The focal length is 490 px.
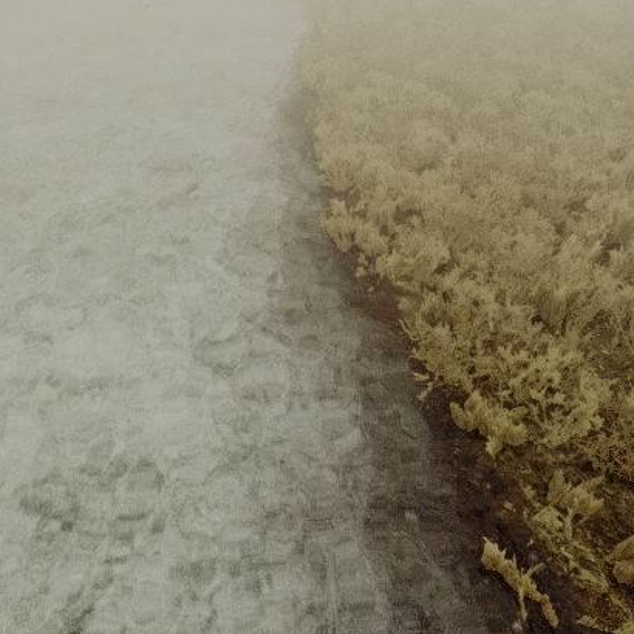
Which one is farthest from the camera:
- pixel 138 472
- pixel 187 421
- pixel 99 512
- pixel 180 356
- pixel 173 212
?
pixel 173 212

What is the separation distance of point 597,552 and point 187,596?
2.52 m

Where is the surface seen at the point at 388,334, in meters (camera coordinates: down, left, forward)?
(0.13, -0.63, 4.72)

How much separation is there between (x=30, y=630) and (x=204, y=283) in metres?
3.22

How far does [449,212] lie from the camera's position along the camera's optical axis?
502cm

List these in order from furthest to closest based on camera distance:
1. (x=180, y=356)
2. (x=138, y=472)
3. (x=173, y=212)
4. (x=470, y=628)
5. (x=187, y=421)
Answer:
1. (x=173, y=212)
2. (x=180, y=356)
3. (x=187, y=421)
4. (x=138, y=472)
5. (x=470, y=628)

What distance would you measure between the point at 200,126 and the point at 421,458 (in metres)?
6.81

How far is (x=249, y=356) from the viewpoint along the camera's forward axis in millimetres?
4566

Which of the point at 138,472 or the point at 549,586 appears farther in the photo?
the point at 138,472

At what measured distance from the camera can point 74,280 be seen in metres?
5.22

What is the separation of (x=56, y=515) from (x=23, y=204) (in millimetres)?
4598

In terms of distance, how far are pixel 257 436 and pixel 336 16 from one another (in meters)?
11.8

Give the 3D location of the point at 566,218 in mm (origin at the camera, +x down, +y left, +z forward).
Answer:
(-1197, -2881, 6126)

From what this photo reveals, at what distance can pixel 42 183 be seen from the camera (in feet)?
22.0

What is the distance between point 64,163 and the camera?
7.16 m

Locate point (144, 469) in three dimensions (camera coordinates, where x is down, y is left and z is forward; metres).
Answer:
(1.14, 1.33, 3.81)

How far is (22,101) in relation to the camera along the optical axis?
356 inches

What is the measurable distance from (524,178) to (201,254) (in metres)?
3.93

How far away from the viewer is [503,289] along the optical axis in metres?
4.83

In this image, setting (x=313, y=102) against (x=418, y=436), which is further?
(x=313, y=102)

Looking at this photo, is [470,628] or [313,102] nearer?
[470,628]

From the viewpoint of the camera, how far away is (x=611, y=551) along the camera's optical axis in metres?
3.46

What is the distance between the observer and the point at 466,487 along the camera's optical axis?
146 inches
